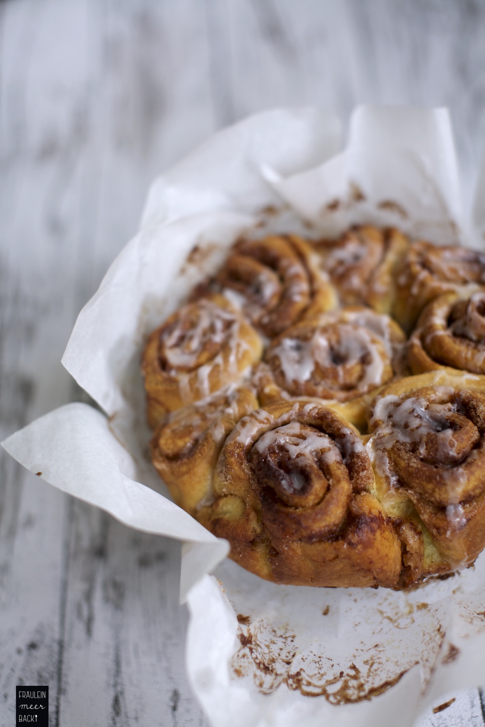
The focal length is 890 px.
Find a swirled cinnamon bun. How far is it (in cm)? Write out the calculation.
Pixel: (302, 501)
Edge pixels: (237, 425), (384, 585)
Apparent span = sqrt((384 - 237)**2 + (585 - 425)**2) = 217 px
Actual span ~ 9.5 cm
Depth = focal length * actual span / apparent span = 890 * 9.5 / 217 = 39.0 cm
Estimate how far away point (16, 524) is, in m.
0.483
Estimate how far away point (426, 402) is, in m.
0.403
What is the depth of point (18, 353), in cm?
54.2
